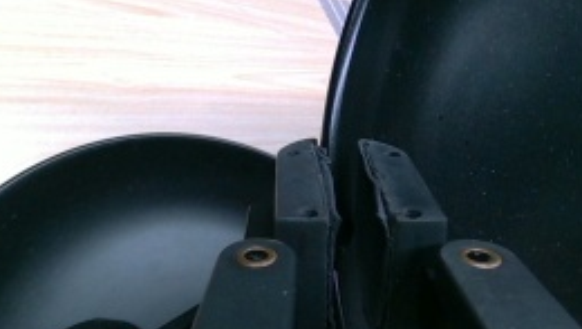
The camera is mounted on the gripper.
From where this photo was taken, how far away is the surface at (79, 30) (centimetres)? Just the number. 29.7
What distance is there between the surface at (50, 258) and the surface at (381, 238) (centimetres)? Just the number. 16.3
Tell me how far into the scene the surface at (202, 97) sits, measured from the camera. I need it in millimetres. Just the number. 308
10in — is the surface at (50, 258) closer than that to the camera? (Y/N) Y
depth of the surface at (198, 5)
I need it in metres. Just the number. 0.359
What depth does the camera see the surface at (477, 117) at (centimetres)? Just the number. 16.1
